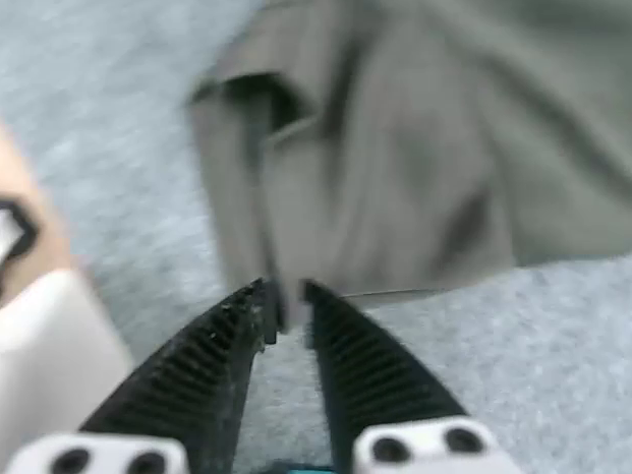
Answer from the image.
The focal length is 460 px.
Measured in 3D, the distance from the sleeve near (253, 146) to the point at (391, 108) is 0.05m.
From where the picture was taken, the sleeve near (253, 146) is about 0.15m away.
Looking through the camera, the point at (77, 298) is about 0.15m away.
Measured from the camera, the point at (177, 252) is 0.16m away.
